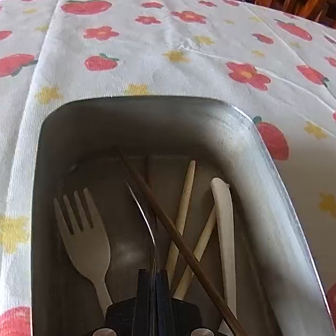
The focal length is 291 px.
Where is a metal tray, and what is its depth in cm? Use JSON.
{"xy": [289, 211], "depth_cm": 13.2}
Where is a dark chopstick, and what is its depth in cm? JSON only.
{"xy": [177, 237], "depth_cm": 16.0}
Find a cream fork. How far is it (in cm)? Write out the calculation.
Pixel: (83, 237)
Opposite edges: (69, 259), (109, 245)
Apparent size = √((109 - 69)² + (259 - 245)²) = 42 px
Physical size ≈ 2.4 cm
Distance from the camera = focal length × physical size / apparent size = 291 × 2.4 / 42 = 16.6 cm
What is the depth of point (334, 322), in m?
0.154
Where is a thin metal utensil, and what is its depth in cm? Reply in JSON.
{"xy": [147, 220], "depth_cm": 17.4}
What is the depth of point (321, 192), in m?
0.212
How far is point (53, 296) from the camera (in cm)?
13.5
